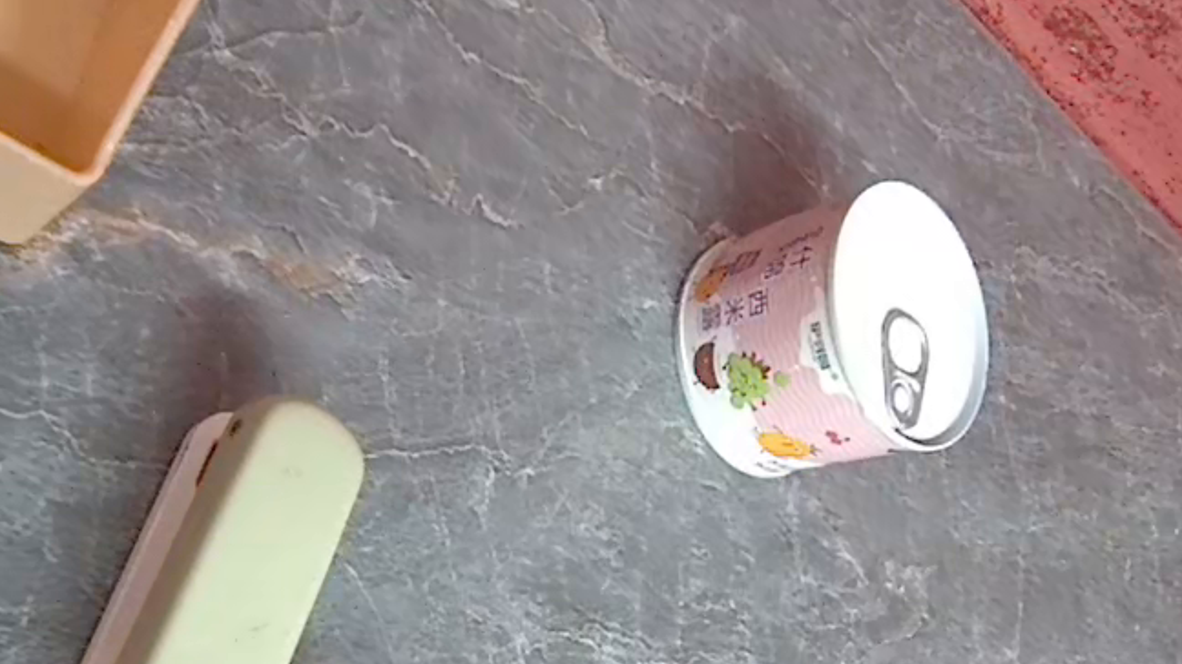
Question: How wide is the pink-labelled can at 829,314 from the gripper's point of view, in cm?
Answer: 9.5 cm

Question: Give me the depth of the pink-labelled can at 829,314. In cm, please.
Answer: 34.2 cm

